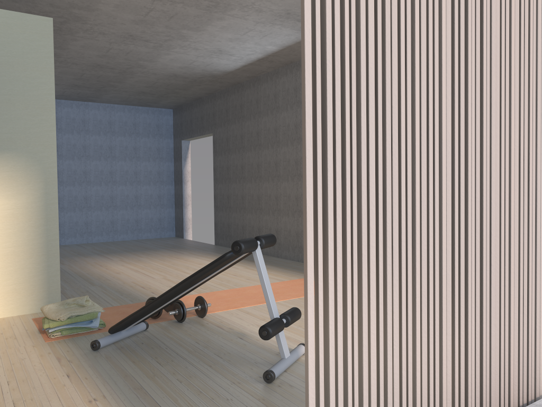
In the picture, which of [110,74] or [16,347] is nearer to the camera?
[16,347]

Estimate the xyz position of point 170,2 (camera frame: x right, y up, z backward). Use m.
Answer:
(-0.93, 1.86, -4.35)

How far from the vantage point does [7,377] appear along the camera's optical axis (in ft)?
8.60

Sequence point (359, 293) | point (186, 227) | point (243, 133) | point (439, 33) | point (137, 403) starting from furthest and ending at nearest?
1. point (186, 227)
2. point (243, 133)
3. point (137, 403)
4. point (439, 33)
5. point (359, 293)

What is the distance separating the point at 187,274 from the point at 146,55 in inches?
112

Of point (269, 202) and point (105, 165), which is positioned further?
point (105, 165)

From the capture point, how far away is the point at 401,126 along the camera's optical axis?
4.23 feet

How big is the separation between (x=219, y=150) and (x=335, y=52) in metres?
7.34

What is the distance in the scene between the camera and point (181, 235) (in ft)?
32.7

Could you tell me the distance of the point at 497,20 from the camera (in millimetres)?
1536

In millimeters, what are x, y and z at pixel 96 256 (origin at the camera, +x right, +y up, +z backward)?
(-2726, -831, -7337)

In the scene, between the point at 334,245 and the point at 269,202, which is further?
the point at 269,202

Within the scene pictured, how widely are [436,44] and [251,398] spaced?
5.92ft

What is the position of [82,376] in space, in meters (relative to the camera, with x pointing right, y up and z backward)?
(-1.05, -0.96, -2.61)

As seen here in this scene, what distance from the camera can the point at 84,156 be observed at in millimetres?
9174

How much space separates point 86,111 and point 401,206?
29.5ft

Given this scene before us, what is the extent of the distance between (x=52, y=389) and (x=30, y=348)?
769 millimetres

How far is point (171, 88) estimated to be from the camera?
8.09m

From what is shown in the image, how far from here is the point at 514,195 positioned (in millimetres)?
1619

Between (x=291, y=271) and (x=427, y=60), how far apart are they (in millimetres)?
4661

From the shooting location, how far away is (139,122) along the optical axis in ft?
32.0

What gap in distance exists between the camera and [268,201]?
7.13 metres

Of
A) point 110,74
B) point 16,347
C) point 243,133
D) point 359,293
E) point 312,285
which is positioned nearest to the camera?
point 312,285
